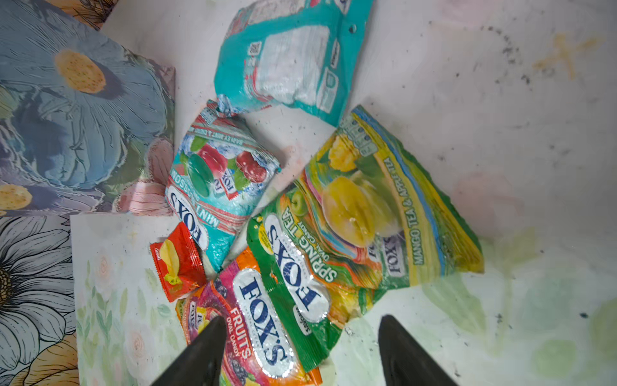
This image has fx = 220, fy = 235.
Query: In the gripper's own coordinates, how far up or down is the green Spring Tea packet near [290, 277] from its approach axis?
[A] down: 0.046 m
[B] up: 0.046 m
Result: [A] down: 0.046 m
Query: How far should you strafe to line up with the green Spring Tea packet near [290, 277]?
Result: left: 0.012 m
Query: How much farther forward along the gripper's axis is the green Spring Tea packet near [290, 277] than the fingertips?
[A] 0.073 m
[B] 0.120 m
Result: [A] 0.073 m
